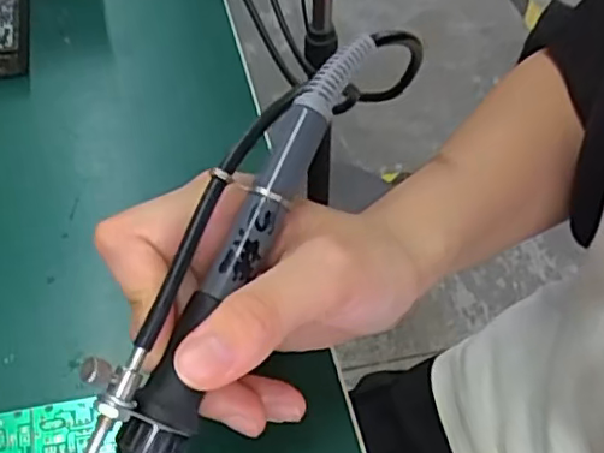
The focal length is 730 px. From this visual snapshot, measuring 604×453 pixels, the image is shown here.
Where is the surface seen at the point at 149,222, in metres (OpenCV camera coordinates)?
(-0.045, -0.001, 0.211)

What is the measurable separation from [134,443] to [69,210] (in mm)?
157

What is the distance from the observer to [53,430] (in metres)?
0.24

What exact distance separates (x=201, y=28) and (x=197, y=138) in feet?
0.25

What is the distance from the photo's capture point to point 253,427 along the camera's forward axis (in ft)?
0.73

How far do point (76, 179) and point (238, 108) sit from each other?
3.75 inches

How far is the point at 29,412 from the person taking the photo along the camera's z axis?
0.24 metres

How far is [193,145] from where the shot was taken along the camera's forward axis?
37.1cm

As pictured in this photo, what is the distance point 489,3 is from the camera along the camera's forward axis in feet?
5.76

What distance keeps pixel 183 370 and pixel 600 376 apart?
7.69 inches

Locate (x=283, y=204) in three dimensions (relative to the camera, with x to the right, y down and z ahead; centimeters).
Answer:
(-0.6, -0.6, 22.0)

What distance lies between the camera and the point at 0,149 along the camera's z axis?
345 mm

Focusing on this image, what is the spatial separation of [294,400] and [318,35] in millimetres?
761

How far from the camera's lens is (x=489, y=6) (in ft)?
5.74

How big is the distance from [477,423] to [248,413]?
20.4cm

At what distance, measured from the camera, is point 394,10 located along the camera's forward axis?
1.65 m

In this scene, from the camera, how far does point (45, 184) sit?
0.34m

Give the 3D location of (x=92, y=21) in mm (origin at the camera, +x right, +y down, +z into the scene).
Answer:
(-120, -116, 418)
